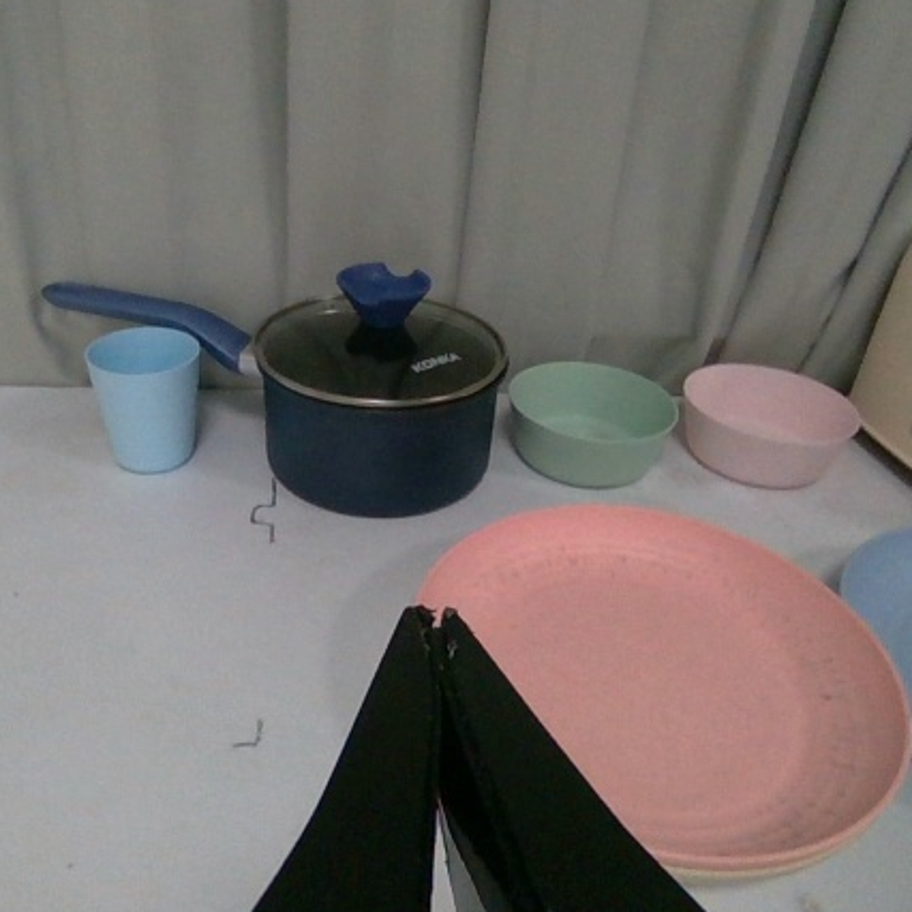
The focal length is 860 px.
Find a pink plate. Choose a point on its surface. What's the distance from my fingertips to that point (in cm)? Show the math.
Where the fingertips would meet: at (410, 614), depth ≈ 10.2 cm
Pink plate: at (718, 694), depth ≈ 41.7 cm
Forward = object depth − fingertip depth = 41.7 − 10.2 = 31.5 cm
Right of the fingertips ≈ 17.9 cm
Down from the fingertips ≈ 10.7 cm
Distance = √(forward² + right² + down²) = √(31.5² + 17.9² + 10.7²) = 37.8 cm
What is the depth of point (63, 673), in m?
0.439
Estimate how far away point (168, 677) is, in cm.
43.6
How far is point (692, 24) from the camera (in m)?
0.542
